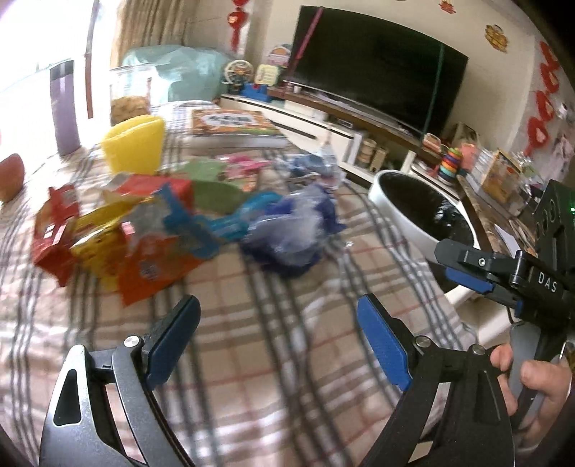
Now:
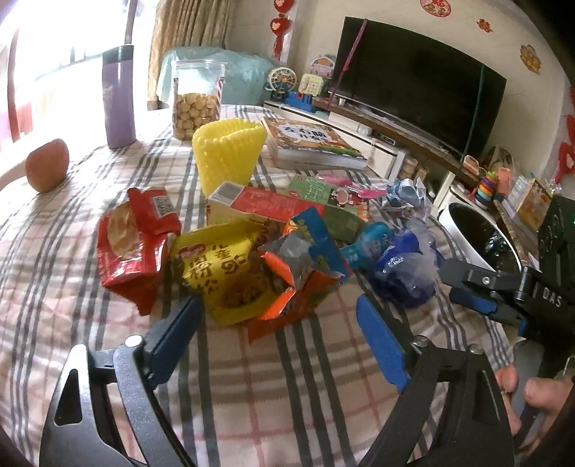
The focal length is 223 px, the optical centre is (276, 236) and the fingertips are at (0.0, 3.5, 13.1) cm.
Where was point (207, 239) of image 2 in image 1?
[95, 219]
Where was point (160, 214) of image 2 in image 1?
[69, 204]
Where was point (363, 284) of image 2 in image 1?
[244, 254]
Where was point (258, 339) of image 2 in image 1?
[135, 303]
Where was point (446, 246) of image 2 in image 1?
[363, 213]
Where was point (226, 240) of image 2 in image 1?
[107, 219]
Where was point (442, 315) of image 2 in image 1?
[350, 287]
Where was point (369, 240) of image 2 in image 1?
[250, 210]
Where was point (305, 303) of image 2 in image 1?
[165, 269]
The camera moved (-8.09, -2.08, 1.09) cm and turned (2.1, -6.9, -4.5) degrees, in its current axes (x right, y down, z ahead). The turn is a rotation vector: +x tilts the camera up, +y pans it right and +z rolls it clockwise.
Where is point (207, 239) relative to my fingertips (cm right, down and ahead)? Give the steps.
Same point in image 1: (95, 219)
Lens distortion: too large to triangulate
Depth by eye ≈ 13.7 cm
Right of the camera ≈ -4.4 cm
Down from the camera ≈ 0.2 cm
Offset = (right, down, depth) − fingertips = (-4.4, 0.2, 13.7) − (0.0, 3.5, 13.1) = (-4.4, -3.3, 0.6) cm
If I closed now, would that point be between the fingertips? no
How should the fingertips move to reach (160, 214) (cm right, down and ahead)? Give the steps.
Same point in image 1: (69, 204)
Lens distortion: too large to triangulate
Depth by eye ≈ 13.5 cm
Right of the camera ≈ -7.8 cm
Down from the camera ≈ -1.5 cm
Offset = (right, down, depth) − fingertips = (-7.8, -1.5, 13.5) − (0.0, 3.5, 13.1) = (-7.8, -5.0, 0.4) cm
If I closed now, would that point be between the fingertips? no
